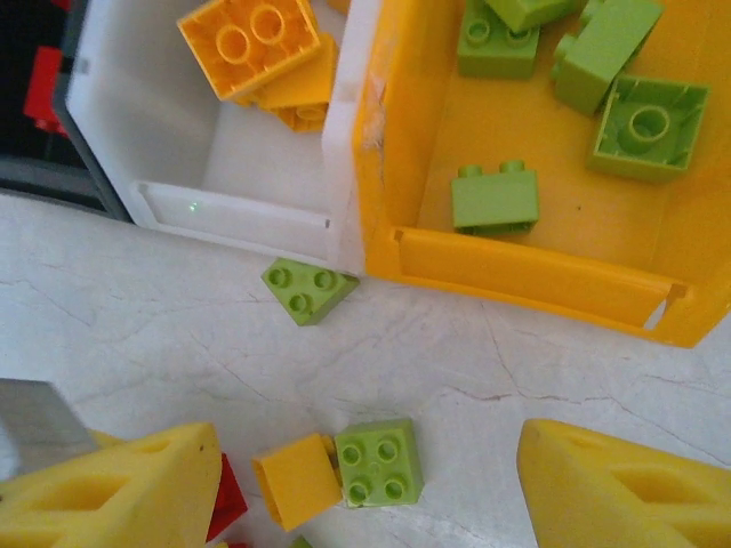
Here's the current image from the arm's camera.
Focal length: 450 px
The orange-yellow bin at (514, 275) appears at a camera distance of 0.159 m.
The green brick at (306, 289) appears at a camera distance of 0.205 m.
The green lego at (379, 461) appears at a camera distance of 0.192 m.
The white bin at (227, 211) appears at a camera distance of 0.192 m.
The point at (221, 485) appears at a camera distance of 0.222 m.
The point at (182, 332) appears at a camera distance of 0.247 m.
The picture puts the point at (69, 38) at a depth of 0.177 m.
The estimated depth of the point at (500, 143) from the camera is 0.198 m.
